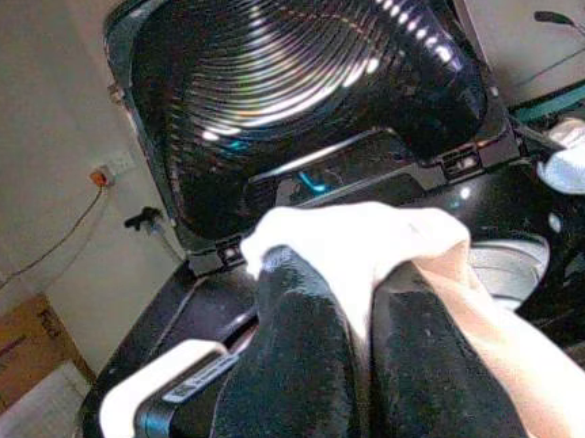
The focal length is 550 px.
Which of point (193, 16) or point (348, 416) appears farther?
point (193, 16)

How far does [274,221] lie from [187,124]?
0.703 m

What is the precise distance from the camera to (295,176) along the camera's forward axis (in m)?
0.786

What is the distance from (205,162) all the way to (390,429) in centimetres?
74.0

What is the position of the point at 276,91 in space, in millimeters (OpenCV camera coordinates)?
(-22, -172, 743)

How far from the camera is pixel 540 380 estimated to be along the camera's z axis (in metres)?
0.100

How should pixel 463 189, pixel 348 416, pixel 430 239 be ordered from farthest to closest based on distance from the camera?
pixel 463 189 > pixel 430 239 > pixel 348 416

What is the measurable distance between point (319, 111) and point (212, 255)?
286mm

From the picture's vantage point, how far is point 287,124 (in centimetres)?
74.8

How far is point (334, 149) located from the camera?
756mm

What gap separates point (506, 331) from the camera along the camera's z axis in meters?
0.101

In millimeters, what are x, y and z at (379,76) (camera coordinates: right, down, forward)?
(114, -187, 721)

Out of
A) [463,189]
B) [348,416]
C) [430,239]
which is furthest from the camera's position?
[463,189]

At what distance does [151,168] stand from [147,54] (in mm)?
163

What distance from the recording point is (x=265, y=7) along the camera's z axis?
0.732 meters

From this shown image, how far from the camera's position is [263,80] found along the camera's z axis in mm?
745

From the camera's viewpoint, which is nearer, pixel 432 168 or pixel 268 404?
pixel 268 404

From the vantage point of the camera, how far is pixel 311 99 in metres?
0.737

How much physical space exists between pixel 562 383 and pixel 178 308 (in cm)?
73.7

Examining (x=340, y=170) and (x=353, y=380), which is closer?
(x=353, y=380)

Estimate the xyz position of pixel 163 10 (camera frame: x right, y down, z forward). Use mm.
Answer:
(-179, -290, 768)

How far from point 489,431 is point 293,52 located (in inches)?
28.20

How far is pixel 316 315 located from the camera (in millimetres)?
72
